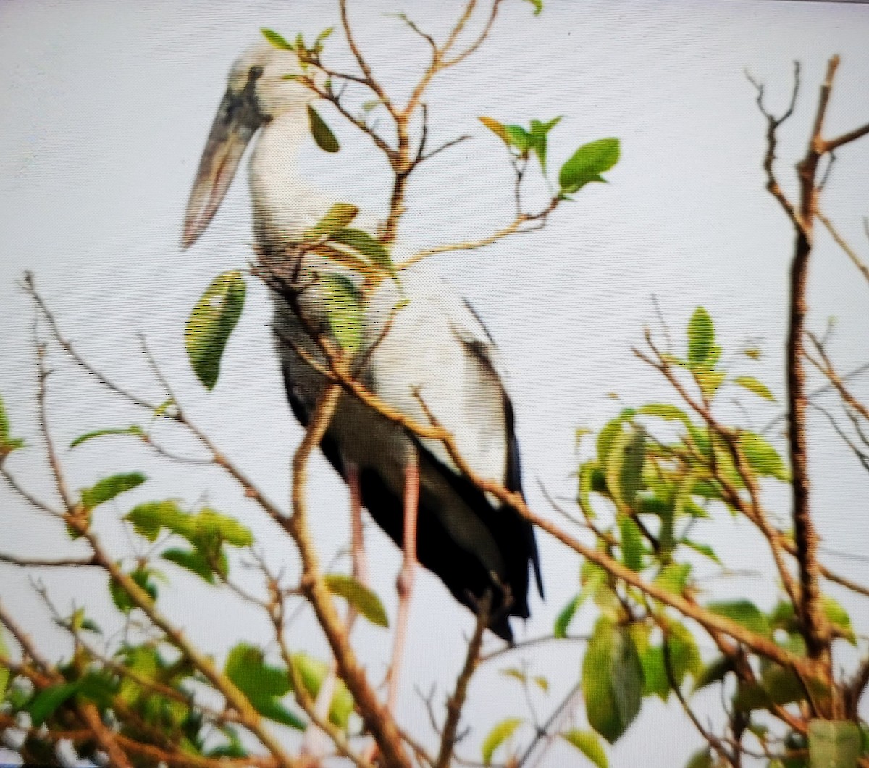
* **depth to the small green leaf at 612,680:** 1.036 m.
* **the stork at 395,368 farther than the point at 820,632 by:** 0.313 m.
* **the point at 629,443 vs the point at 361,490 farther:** The point at 361,490.
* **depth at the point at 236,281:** 1.080 m.
